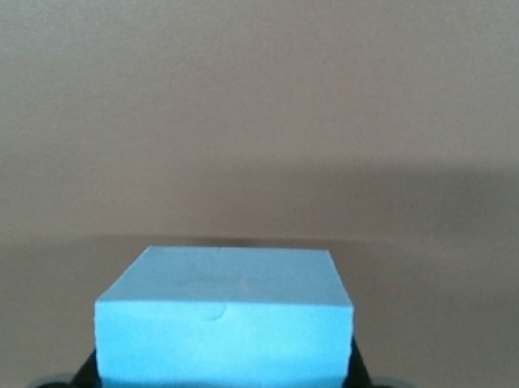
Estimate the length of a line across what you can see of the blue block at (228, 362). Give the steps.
Physical span ≈ 6.0 cm
Opposite edges: (98, 362), (347, 362)
Apparent span = 347 - 98 = 249 px
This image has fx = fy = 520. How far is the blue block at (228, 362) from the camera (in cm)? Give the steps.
Depth = focal length · physical span / apparent span = 520 · 6.0 / 249 = 12.5 cm
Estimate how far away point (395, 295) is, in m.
0.22
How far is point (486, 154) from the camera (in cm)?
21.4
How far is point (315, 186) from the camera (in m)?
0.21
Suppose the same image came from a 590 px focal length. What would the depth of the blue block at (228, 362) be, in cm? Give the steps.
Depth = focal length · physical span / apparent span = 590 · 6.0 / 249 = 14.2 cm
